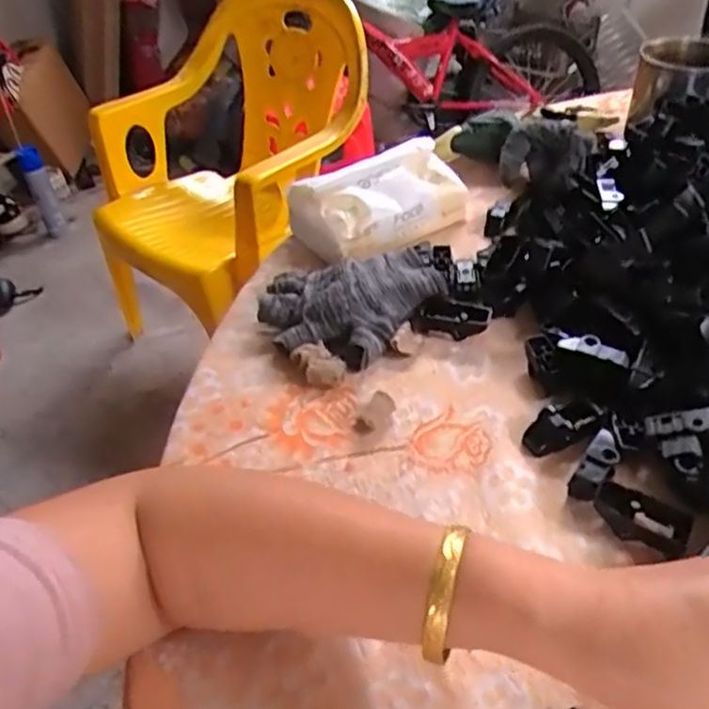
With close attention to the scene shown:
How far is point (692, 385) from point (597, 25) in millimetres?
2482

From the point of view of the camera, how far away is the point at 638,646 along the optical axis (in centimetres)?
20.8

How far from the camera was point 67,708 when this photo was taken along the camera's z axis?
989 millimetres

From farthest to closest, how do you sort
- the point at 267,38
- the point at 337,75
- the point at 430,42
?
the point at 430,42 → the point at 337,75 → the point at 267,38

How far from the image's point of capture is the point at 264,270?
54.8 cm

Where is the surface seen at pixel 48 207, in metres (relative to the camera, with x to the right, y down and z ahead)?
(-0.786, -0.378, 1.656)

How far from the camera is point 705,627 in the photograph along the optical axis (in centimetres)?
20.4

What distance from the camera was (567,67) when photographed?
220.2cm

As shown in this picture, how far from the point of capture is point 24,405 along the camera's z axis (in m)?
1.404

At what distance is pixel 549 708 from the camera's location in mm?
294

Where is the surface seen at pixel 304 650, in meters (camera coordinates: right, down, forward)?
(-0.025, 0.146, 0.318)

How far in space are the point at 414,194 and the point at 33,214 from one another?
153.1 centimetres

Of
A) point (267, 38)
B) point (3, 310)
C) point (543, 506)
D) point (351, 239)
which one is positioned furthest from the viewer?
point (3, 310)

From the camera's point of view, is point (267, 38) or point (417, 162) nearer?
point (417, 162)

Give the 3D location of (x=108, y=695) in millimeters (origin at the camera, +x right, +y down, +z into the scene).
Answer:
(-382, 530, 1002)

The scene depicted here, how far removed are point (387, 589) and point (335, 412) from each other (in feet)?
0.611

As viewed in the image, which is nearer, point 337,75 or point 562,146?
point 562,146

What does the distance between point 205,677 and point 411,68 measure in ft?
6.726

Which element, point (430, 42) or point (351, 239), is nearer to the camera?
point (351, 239)

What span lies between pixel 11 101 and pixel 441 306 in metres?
1.409

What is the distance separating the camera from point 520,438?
40.8 cm

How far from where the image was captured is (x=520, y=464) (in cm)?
39.2

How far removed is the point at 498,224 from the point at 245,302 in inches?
9.35
